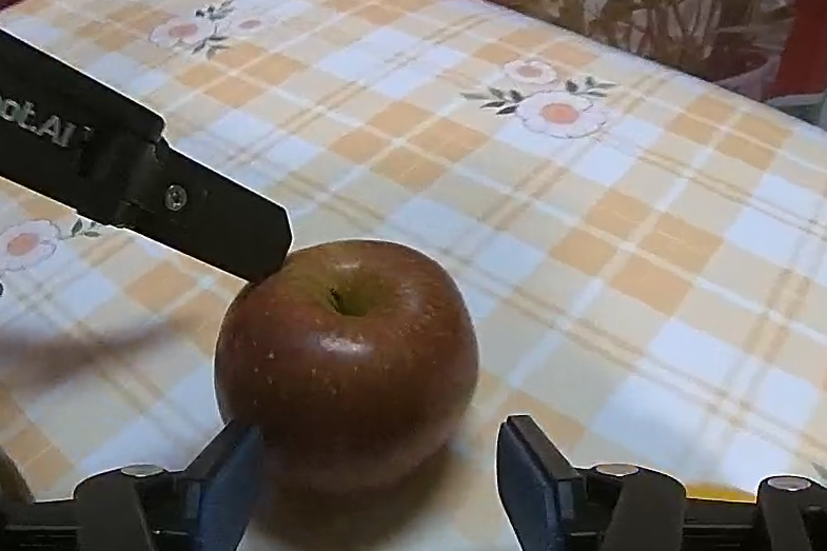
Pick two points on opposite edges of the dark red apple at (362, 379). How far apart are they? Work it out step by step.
Real size ≈ 5.2 cm
Edges: (278, 272), (427, 462)
Size in pixels = √((427 − 278)² + (462 − 272)²) = 241 px
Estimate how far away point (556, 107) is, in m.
0.341
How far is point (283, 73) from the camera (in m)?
0.375
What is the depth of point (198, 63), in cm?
38.8
